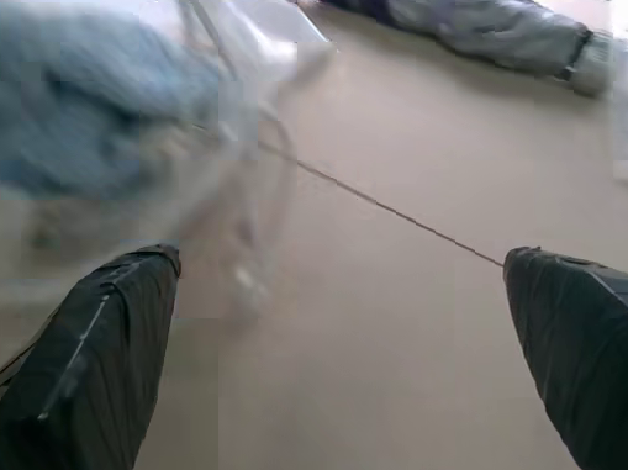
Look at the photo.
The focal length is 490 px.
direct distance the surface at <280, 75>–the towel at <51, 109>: 153mm
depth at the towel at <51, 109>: 162mm
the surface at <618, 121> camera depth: 292mm
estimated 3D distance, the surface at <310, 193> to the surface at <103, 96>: 98mm
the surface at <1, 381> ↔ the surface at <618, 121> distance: 331mm
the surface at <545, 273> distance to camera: 89mm
